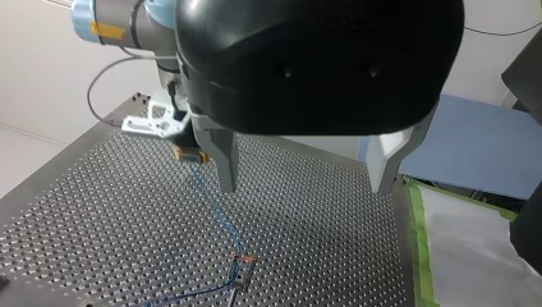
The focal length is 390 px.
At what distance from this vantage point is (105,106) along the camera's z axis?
175.1cm

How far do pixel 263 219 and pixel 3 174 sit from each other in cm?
141.3

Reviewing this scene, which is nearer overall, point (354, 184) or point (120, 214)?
point (120, 214)

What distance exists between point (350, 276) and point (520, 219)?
1.854 ft

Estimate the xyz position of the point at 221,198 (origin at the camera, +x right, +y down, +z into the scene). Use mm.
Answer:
(-117, 73, 847)

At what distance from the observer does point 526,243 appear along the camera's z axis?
97.3 centimetres

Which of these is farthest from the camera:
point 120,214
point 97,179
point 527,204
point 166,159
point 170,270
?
point 527,204

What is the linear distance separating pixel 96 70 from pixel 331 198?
48.98 inches

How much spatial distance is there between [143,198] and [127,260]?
0.528 ft

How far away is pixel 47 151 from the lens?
6.084 feet

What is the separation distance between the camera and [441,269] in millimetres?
840

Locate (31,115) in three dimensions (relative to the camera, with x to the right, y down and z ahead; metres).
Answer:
(-1.159, -0.237, 1.851)

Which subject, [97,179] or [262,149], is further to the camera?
[262,149]

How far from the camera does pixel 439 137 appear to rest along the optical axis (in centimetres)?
121.1

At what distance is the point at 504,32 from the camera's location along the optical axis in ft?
4.31

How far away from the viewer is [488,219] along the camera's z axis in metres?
1.06

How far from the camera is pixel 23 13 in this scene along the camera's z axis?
157.5cm
